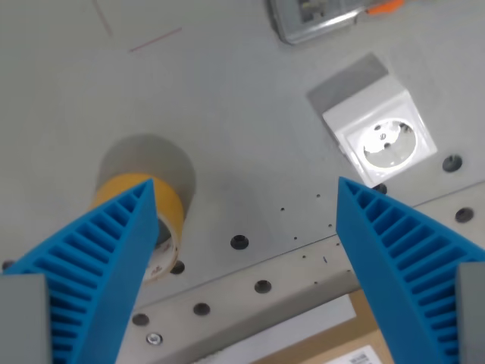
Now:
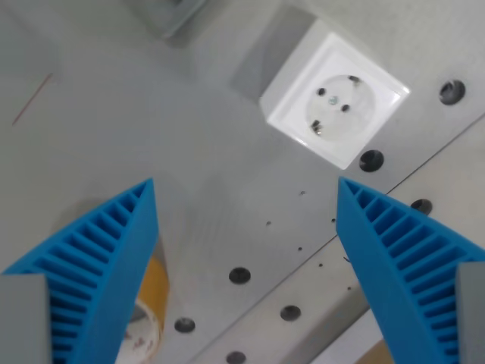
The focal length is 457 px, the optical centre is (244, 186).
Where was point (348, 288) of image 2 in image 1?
[315, 282]
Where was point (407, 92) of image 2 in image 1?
[435, 150]
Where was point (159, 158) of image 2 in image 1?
[226, 127]
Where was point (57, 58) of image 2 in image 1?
[191, 19]
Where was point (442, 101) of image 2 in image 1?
[443, 167]
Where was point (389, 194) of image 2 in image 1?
hidden
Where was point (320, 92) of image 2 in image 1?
[376, 127]
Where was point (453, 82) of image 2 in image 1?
[454, 156]
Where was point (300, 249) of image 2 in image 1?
[295, 238]
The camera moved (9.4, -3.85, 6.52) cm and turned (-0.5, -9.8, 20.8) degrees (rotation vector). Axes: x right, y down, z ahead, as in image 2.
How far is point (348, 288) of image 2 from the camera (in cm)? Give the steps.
Same point in image 1: (315, 282)
Lens distortion: small
With the camera's turn undone = (315, 282) rotated by (0.5, 9.8, -20.8) degrees = (427, 235)
Shift in x = 427 - 348 = 79 px
Pixels from centre = 427 - 244 = 183 px
Depth = (focal length * move right - pixels from centre * move ahead) / shift = (457 * 9.4 - 183 * 6.52) / 79 = (4295.8 - 1193.16) / 79 = 3102.64 / 79 = 39.3 cm
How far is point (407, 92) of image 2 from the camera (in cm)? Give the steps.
Same point in image 1: (435, 150)
Lens distortion: small
With the camera's turn undone = (435, 150) rotated by (0.5, 9.8, -20.8) degrees = (504, 56)
Shift in x = 504 - 407 = 97 px
Pixels from centre = 504 - 244 = 260 px
Depth = (focal length * move right - pixels from centre * move ahead) / shift = (457 * 9.4 - 260 * 6.52) / 97 = (4295.8 - 1695.2) / 97 = 2600.6 / 97 = 26.8 cm
